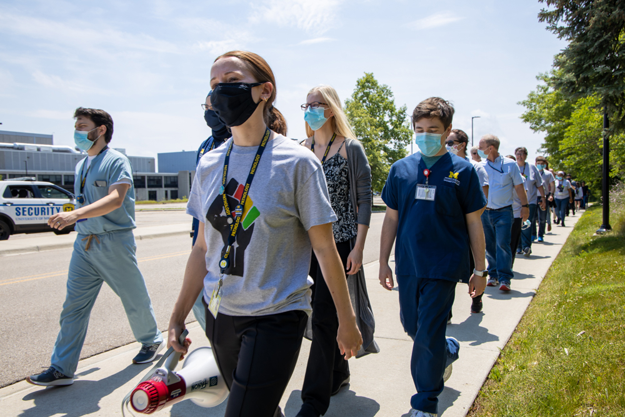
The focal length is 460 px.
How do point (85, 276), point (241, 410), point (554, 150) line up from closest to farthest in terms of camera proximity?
point (241, 410) → point (85, 276) → point (554, 150)

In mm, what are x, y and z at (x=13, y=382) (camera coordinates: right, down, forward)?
(-2406, 1398, 3740)

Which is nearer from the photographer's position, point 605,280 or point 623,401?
point 623,401

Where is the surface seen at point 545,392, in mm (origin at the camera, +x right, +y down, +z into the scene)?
(1505, 1188, 3006)

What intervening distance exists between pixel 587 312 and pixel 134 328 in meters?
4.25

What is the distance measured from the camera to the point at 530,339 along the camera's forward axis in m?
4.27

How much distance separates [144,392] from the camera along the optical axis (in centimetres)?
167

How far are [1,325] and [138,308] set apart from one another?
2.47 metres

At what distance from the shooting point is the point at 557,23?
1062 cm

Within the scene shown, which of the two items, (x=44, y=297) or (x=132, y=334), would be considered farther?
(x=44, y=297)

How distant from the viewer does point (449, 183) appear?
3018mm

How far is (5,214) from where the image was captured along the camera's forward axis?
15.4 metres

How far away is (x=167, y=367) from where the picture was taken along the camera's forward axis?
179cm

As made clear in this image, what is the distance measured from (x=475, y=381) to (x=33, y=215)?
16752 millimetres

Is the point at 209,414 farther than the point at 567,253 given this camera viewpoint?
No

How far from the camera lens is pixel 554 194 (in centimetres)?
1473

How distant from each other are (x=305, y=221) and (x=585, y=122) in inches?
901

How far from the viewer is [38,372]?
3951 mm

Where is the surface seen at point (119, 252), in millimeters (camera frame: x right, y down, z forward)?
(-1617, 372, 3898)

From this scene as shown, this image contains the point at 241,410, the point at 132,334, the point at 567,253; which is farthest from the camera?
the point at 567,253

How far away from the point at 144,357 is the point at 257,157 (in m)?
2.90

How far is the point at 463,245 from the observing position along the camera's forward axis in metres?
3.01

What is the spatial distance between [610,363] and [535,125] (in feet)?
136
